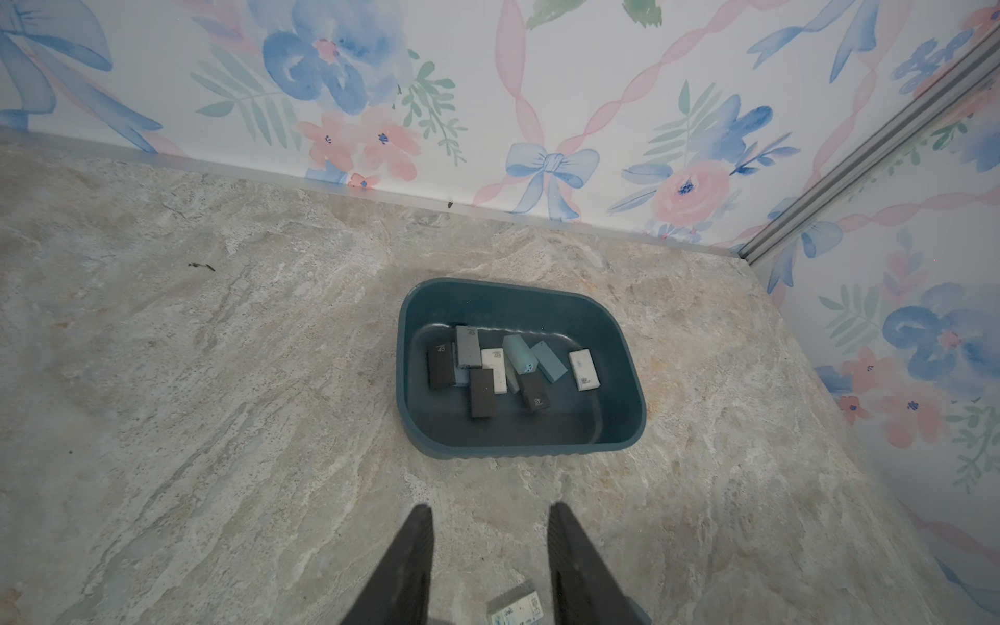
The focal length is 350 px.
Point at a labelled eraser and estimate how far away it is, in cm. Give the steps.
Pixel: (491, 354)
Endpoints: (491, 349), (496, 393)
Span in the image = √((496 - 491)² + (393 - 349)²) = 44 px
True span ≈ 4.5 cm
Distance = focal length × true span / span in the image = 350 × 4.5 / 44 = 35.8 cm
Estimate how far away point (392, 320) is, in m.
0.39
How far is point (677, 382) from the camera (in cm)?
47.5
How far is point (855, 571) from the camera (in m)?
0.41
